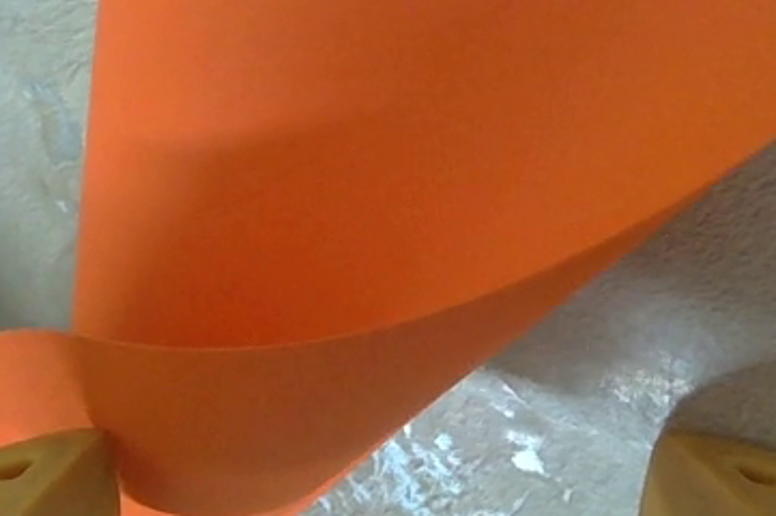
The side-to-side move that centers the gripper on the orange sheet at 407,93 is 0.2 cm right.
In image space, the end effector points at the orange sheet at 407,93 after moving up.
